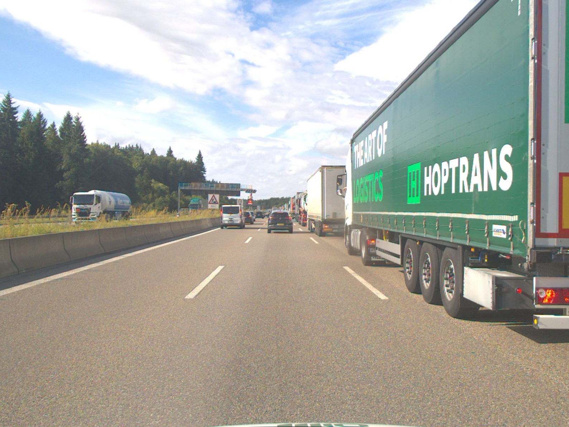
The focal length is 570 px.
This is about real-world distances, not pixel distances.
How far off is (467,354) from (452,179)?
9.79 feet

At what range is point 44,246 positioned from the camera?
635 inches

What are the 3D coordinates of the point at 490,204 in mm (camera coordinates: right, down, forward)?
(2428, -104, 6723)

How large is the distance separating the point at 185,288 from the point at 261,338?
4839 mm

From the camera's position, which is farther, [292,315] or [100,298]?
[100,298]

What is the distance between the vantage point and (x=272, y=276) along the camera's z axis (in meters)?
13.6

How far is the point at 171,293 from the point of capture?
432 inches

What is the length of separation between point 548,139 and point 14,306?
329 inches

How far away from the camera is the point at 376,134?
580 inches

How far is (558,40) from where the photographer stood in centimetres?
500

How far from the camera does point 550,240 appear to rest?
5201 mm

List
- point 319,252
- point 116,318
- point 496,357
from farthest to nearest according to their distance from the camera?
1. point 319,252
2. point 116,318
3. point 496,357

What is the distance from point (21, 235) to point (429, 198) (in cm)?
1162

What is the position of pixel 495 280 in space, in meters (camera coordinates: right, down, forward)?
(2.50, 0.76, 6.78)

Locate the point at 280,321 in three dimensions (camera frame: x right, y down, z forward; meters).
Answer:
(-0.05, 1.46, 8.17)

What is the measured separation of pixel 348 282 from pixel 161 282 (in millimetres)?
4104

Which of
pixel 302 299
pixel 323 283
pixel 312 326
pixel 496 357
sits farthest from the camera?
pixel 323 283

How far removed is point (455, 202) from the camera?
8129 mm

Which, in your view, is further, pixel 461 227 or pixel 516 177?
pixel 461 227

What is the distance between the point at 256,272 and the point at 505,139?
9.09 m

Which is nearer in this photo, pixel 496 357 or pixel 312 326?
pixel 496 357

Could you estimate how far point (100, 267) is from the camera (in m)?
15.9

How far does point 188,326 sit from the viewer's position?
775cm
